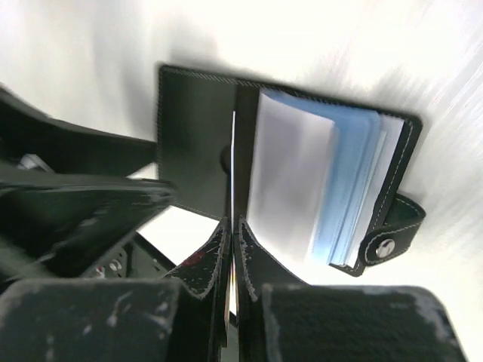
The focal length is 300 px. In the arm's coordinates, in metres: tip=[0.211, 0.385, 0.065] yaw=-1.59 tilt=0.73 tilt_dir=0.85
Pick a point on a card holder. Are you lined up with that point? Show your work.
Card holder: at (198, 101)
Going straight down, the gripper lands at: (274, 192)
Gap right in the image ~ -0.057 m
Gap up in the image ~ 0.050 m
Image right, in the arm's axes = (cos(yaw), sin(yaw)) = (cos(-1.59), sin(-1.59)) = (-0.019, -1.000)
Image up, in the arm's axes = (-sin(yaw), cos(yaw)) = (1.000, -0.019)
Move = gap right * image right + gap up * image up = -0.057 * (-0.019, -1.000) + 0.050 * (1.000, -0.019) = (0.051, 0.056) m
New position = tip + move = (0.211, 0.385) + (0.051, 0.056) = (0.262, 0.441) m
Distance to move = sqrt(0.051**2 + 0.056**2) = 0.076 m
Lined up (within 0.02 m)? 0.076 >= 0.02, so no
